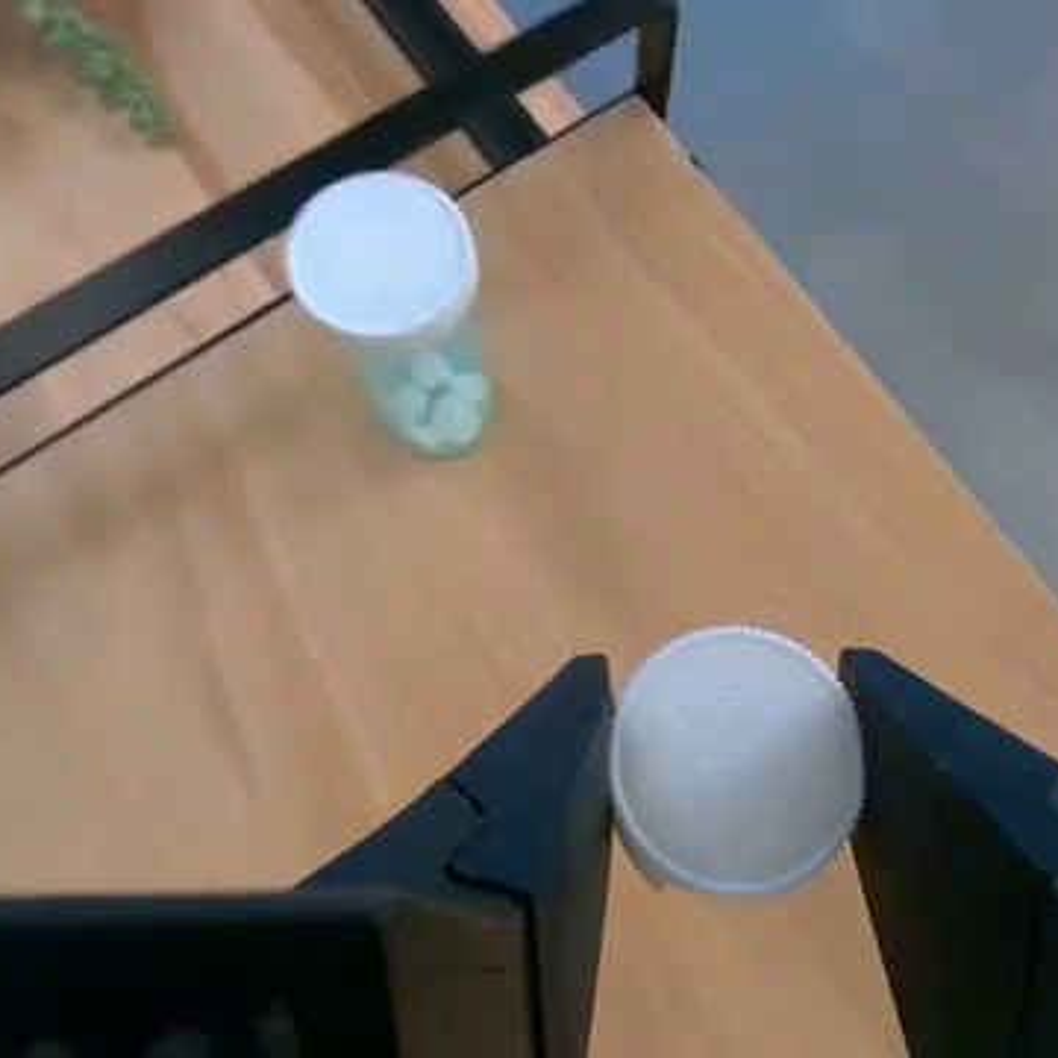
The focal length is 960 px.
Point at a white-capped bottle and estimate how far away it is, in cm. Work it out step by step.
Location: (739, 756)
Edge pixels: (737, 624), (737, 894)
Apparent span = 894 - 624 = 270 px
True span ≈ 2.6 cm
Distance = focal length × true span / apparent span = 960 × 2.6 / 270 = 9.2 cm
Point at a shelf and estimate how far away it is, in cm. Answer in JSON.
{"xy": [562, 530], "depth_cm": 19.0}
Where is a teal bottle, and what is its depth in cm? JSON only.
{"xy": [392, 318], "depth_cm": 13.2}
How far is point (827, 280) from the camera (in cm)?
128.8
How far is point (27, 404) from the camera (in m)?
0.34
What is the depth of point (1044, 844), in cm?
6.4
